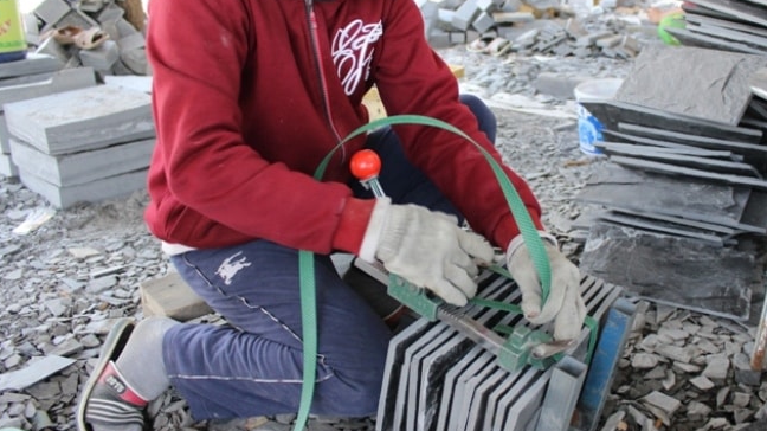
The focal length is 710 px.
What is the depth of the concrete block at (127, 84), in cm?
462.9
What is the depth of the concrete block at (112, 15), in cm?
584.0
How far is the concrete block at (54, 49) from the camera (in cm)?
490.6
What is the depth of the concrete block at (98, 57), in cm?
497.3
